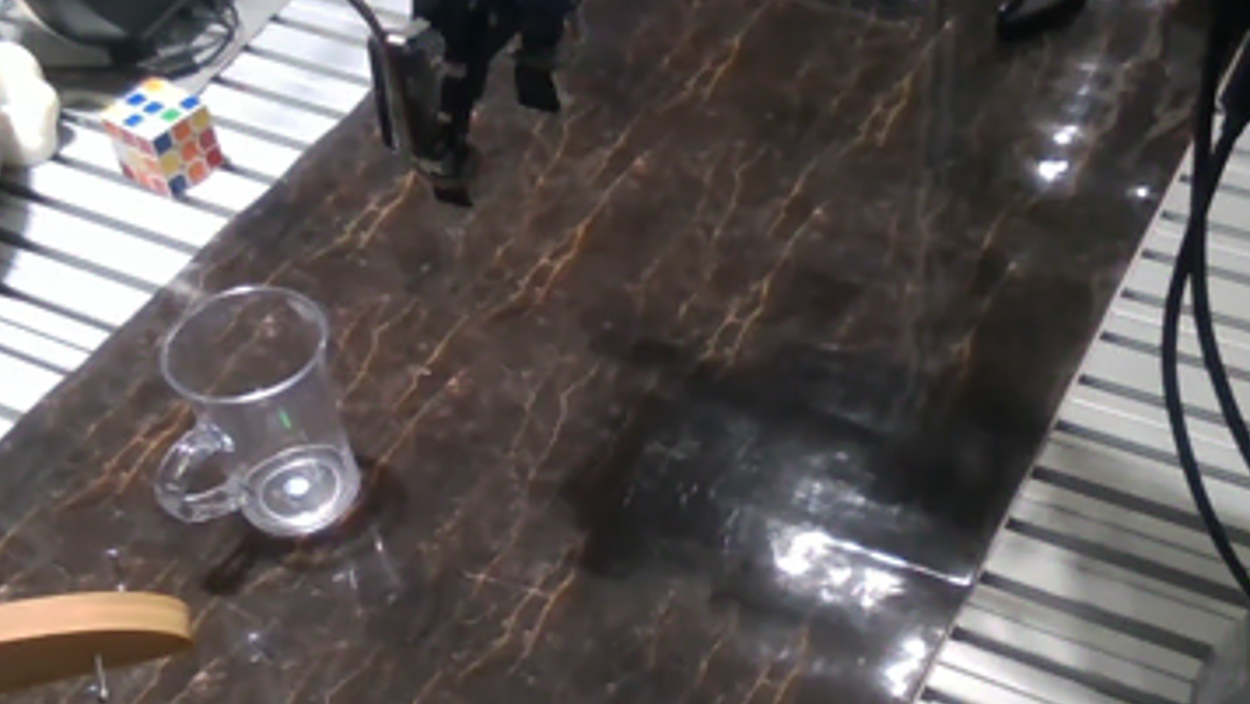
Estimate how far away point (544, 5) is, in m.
0.790
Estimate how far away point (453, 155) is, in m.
0.775
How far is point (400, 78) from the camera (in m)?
0.723
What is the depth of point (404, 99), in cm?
73.0
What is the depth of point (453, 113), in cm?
75.7
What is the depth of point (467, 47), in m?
0.751
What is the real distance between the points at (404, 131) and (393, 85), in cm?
2.5
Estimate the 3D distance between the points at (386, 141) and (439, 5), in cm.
6.8
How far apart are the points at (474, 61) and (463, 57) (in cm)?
0.8
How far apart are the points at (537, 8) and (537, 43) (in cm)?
4.1
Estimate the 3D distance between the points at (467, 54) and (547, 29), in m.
0.074
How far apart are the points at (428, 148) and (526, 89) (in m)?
0.122
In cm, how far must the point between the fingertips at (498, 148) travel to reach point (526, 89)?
4.4
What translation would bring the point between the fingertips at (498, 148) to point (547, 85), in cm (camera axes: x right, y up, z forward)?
2.4, 3.6, 1.3
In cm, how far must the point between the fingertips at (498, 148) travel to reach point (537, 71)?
4.7
